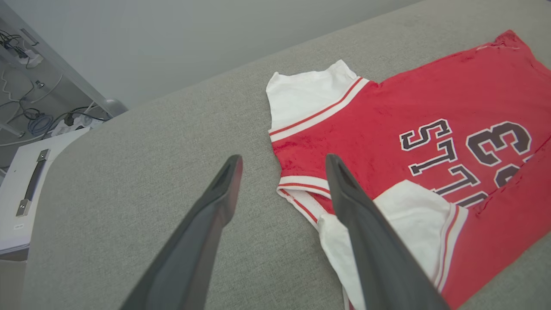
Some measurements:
[request] The spot at pixel x=456, y=94 closer than 53 centimeters to the lens?
[reply] yes
[request] Of the two, the spot at pixel x=457, y=64 and the spot at pixel x=317, y=22, which is closest to the camera?
[reply] the spot at pixel x=457, y=64
[request] How far does the spot at pixel x=412, y=230 lie from the point of view of this shot? Round it.
[reply] 20 centimeters
[request] Please give distance of the garment @ x=431, y=112 from the spot at pixel x=431, y=143. Round it.
[reply] 5 centimeters
[request] Could you estimate how far the garment @ x=431, y=112 is from the camera? Round it.
[reply] 27 centimeters
